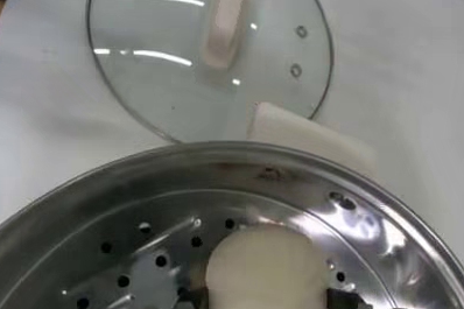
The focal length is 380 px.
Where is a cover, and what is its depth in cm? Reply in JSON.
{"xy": [153, 77], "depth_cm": 40.5}
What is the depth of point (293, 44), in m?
0.455
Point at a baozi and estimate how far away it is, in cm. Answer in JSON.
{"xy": [265, 280], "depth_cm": 22.4}
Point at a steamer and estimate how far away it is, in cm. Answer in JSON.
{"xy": [434, 294], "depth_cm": 24.1}
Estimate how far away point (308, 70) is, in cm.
45.1
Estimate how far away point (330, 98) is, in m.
0.458
